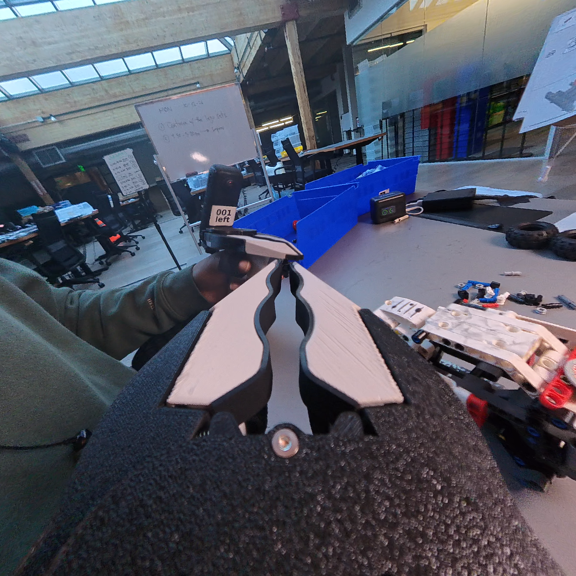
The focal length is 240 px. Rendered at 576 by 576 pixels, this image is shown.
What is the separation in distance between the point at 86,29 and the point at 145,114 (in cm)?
366.2

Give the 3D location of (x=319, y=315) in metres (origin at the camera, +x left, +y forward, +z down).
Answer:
(-0.012, 0.094, 0.011)

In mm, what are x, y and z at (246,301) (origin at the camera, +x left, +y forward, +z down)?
(17, 101, 6)

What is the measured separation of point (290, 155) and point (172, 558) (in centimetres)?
402.9

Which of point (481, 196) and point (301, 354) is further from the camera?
point (481, 196)

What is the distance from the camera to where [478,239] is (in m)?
0.421

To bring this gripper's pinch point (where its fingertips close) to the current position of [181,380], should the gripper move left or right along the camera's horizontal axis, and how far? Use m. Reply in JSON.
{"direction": "left", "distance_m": 0.030}

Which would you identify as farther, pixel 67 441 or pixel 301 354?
pixel 67 441

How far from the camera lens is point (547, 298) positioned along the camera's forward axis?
0.894ft

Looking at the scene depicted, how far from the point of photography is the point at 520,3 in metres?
2.684

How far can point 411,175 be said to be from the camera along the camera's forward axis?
723 mm

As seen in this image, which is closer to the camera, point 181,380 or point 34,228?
point 181,380

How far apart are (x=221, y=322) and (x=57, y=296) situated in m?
0.395

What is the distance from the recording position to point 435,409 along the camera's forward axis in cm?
6.2

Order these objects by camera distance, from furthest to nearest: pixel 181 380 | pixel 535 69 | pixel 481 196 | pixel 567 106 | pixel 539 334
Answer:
pixel 481 196, pixel 535 69, pixel 567 106, pixel 539 334, pixel 181 380

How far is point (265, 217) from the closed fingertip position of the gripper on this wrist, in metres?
0.527

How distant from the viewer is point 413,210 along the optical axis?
2.035 ft

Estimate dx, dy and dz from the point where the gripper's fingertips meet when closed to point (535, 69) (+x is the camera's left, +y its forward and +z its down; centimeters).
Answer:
(-37.8, 21.7, -31.9)

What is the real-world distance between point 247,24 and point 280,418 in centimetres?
634.7

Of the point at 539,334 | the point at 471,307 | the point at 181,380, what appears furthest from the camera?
the point at 471,307

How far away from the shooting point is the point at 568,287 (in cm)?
27.9

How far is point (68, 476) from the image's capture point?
166 millimetres

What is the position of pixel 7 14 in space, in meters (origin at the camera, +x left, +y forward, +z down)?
(5.018, 4.321, -4.895)

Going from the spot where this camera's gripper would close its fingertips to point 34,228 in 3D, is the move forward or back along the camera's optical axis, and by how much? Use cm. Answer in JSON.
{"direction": "forward", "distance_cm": 255.1}

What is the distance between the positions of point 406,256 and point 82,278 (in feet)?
14.170

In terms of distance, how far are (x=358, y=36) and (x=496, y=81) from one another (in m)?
3.091

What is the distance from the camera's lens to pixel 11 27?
3.499 meters
